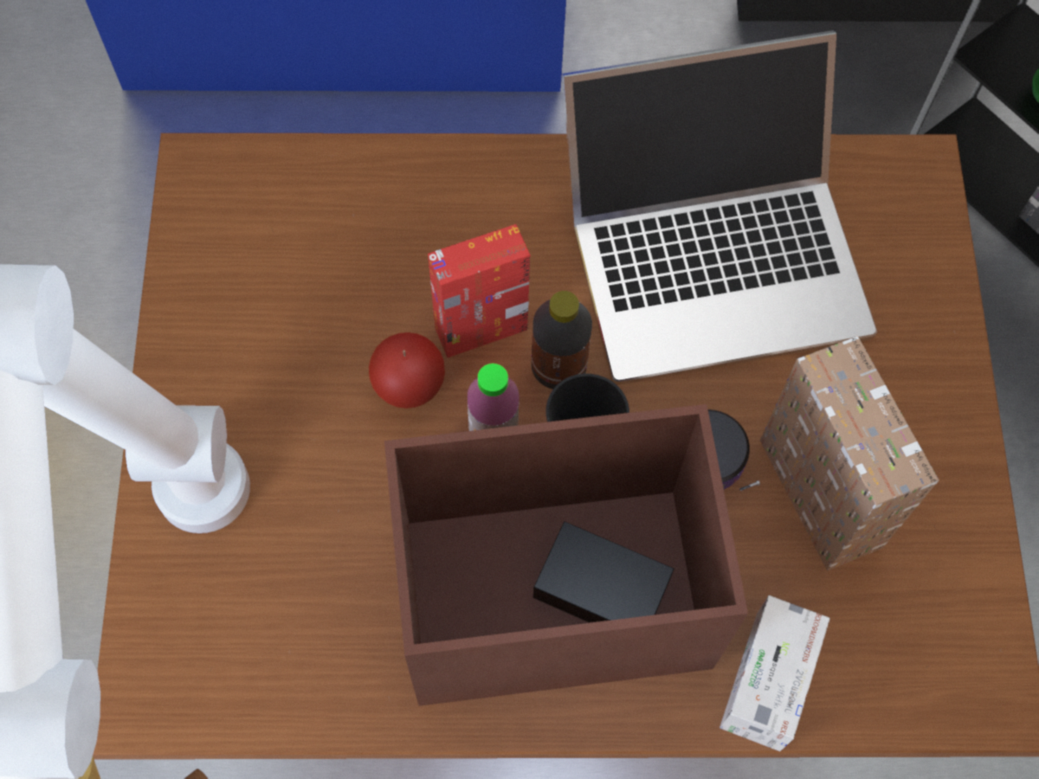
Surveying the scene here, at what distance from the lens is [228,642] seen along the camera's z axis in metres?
1.422

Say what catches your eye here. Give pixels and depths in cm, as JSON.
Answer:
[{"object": "laptop", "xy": [711, 208], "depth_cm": 162.1}]

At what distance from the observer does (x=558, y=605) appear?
4.668 ft

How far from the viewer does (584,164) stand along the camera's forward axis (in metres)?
1.565

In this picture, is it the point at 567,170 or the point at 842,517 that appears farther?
the point at 567,170

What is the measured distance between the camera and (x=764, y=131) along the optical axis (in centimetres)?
158.1

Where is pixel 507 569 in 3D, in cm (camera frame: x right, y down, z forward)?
(-1.2, 18.8, 145.3)

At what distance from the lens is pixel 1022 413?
8.314 ft

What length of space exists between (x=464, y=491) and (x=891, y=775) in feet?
3.977

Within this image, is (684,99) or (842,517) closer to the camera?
(842,517)

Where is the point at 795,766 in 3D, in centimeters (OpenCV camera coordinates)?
(45.0, 61.5, 227.6)

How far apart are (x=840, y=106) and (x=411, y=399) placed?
163.0 cm

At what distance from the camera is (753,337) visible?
5.103ft

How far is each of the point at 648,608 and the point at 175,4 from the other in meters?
1.665

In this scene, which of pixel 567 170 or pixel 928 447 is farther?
pixel 567 170

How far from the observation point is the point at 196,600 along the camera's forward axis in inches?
56.67

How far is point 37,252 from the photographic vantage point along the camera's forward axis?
8.680 ft

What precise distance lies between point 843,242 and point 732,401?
0.238m
